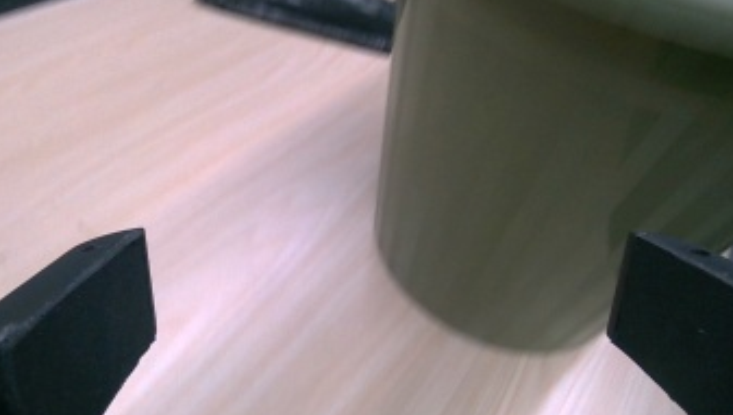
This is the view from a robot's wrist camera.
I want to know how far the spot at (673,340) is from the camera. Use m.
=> 0.078m
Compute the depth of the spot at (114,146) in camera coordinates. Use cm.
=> 32.7cm
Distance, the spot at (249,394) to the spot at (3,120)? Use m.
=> 0.280m
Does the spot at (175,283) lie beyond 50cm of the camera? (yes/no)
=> No
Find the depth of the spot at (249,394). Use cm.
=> 22.6cm
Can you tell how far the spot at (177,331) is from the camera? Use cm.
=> 24.1cm
